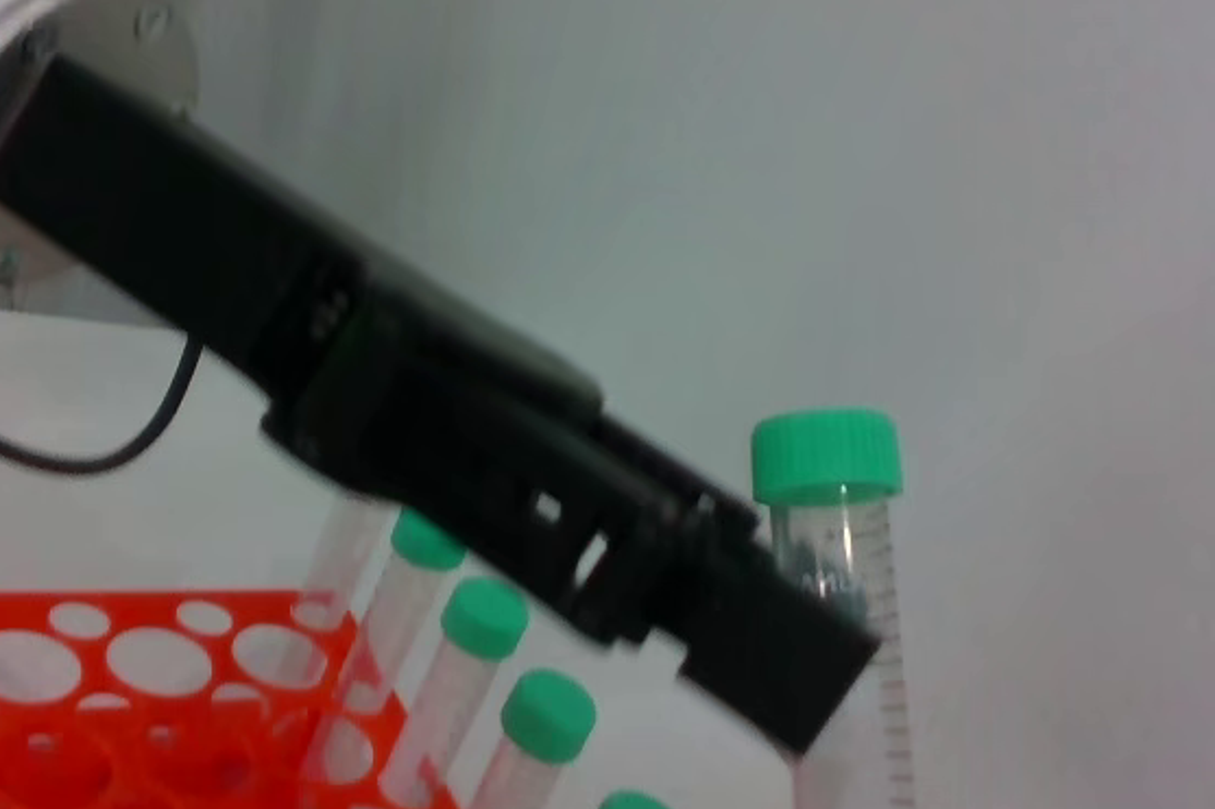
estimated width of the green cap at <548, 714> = 0.8 inches
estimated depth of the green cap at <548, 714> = 12.1 inches
